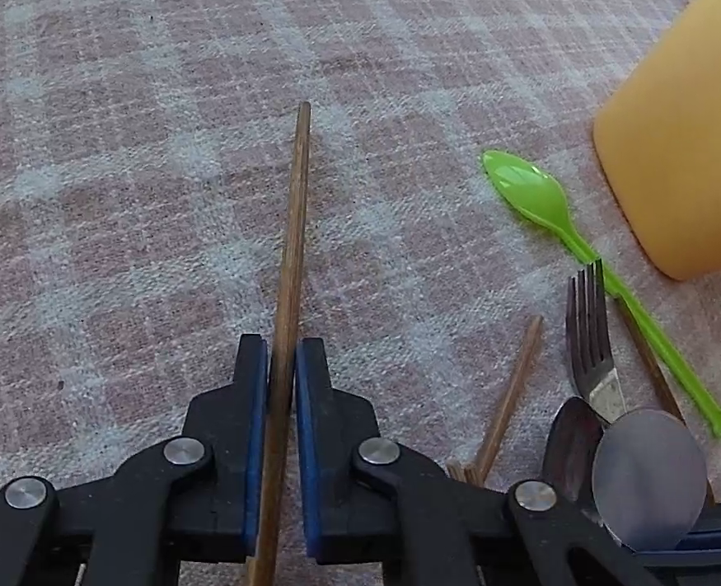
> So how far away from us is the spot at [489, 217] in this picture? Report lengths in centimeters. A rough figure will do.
About 18 cm.
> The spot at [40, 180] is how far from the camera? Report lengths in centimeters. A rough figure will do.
Estimated at 12 cm.
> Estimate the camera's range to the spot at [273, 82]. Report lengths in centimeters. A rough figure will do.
About 16 cm from the camera.
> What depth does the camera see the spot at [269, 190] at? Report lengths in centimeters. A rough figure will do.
15 cm.
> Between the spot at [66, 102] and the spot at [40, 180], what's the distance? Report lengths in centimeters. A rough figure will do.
The distance is about 3 cm.
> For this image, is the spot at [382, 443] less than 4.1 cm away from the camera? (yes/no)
no
